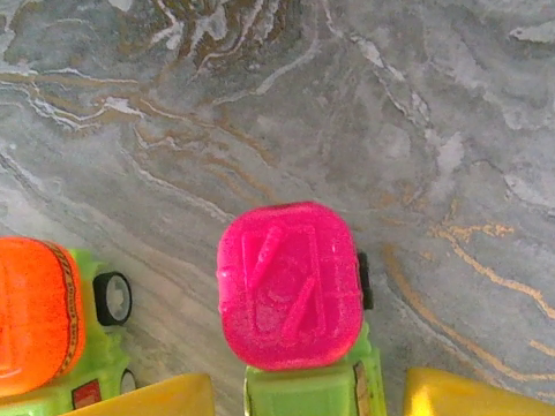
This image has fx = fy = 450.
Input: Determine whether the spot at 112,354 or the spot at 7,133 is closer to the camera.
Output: The spot at 112,354
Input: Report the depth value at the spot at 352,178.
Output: 10.9 cm
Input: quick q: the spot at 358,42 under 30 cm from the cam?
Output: Yes
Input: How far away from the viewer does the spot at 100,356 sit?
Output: 10.2 cm
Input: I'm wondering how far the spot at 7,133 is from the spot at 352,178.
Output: 9.4 cm
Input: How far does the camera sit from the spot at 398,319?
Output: 10.4 cm
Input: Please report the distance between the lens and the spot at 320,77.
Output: 11.3 cm
